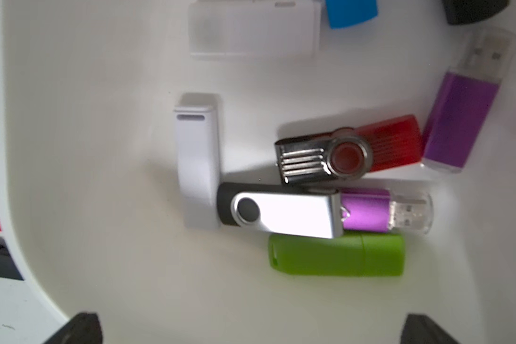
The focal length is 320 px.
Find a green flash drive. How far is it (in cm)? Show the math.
Pixel: (362, 253)
Edges: (269, 254), (404, 254)
Span in the image = 404 - 269 = 135 px
Physical span ≈ 5.7 cm
Depth = focal length · physical span / span in the image = 320 · 5.7 / 135 = 13.5 cm
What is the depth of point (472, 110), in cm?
11.6
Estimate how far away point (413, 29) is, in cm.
11.6
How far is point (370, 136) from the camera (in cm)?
12.4
